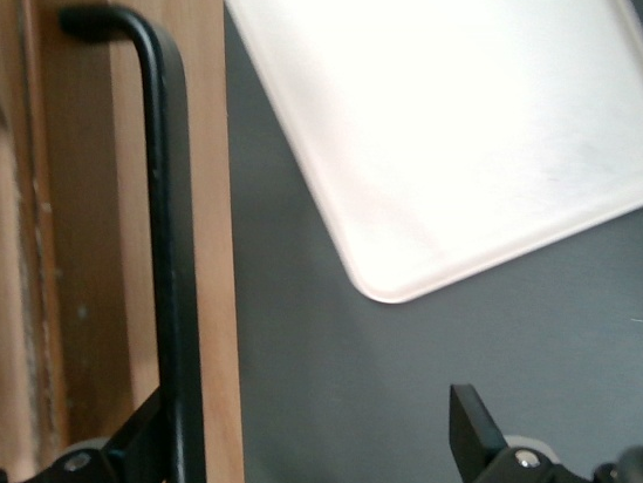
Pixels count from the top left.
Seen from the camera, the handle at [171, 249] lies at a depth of 0.127 m.
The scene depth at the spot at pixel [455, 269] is 0.375 m.
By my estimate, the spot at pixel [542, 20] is 0.337 m from the camera.
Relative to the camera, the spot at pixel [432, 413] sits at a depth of 0.394 m.
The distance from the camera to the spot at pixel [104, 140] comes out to 0.154 m.
